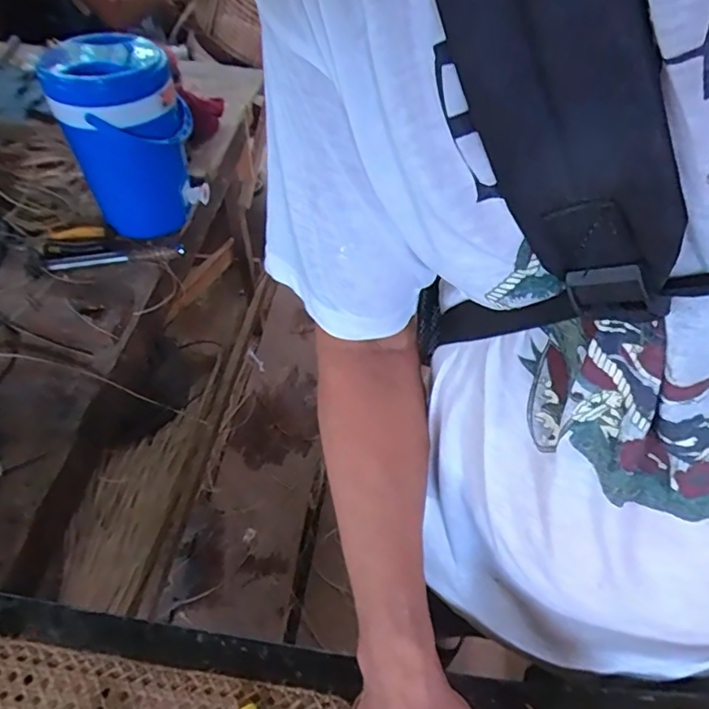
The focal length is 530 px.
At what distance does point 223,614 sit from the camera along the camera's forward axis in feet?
3.686

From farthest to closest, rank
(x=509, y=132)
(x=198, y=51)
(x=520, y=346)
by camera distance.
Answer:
(x=198, y=51)
(x=520, y=346)
(x=509, y=132)

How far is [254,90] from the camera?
1.160 metres

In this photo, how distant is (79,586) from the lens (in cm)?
104.7

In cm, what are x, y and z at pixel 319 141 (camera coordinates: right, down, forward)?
(-1.8, -10.6, 26.2)

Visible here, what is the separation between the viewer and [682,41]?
136mm

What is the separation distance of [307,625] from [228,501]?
34.1cm

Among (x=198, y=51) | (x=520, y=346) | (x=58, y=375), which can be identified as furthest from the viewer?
(x=198, y=51)

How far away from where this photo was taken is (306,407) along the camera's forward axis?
4.660 feet

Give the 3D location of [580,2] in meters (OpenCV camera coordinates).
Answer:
(0.062, -0.097, 0.145)

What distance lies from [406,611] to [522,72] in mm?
300

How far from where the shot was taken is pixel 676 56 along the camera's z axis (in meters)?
0.138

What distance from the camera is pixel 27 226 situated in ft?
2.757

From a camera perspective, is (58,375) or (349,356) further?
(58,375)

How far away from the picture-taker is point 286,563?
1188mm

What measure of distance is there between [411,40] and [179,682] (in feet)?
1.557

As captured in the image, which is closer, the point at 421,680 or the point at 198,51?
the point at 421,680

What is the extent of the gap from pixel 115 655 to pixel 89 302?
476 mm

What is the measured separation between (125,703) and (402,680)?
0.244 metres

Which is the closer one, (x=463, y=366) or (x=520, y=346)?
(x=520, y=346)

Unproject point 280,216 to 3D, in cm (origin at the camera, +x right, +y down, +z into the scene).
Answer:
(-4.8, -9.0, 34.4)

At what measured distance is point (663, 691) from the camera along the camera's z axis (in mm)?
386

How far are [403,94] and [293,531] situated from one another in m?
1.181
